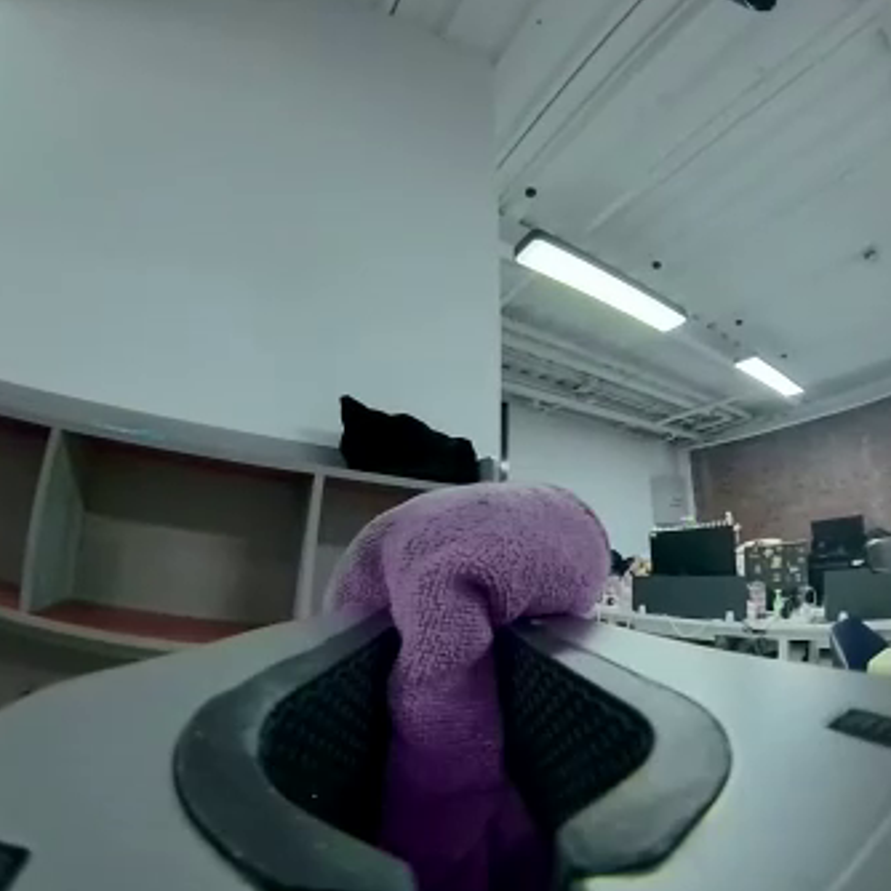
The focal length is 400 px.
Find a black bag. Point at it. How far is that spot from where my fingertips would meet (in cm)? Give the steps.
Where the fingertips would meet: at (472, 587), depth ≈ 11.0 cm
Black bag: at (406, 438), depth ≈ 58.7 cm
Ahead = object depth - fingertip depth = 58.7 - 11.0 = 47.7 cm
Right of the fingertips ≈ -6.3 cm
Down from the fingertips ≈ 0.0 cm
Total distance = sqrt(ahead^2 + right^2 + down^2) = sqrt(47.7^2 + (-6.3)^2 + 0.0^2) = 48.1 cm
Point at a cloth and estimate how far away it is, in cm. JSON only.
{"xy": [460, 718], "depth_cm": 8.1}
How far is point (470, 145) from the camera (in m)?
1.04
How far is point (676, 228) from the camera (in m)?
2.06
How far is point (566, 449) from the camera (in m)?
4.51
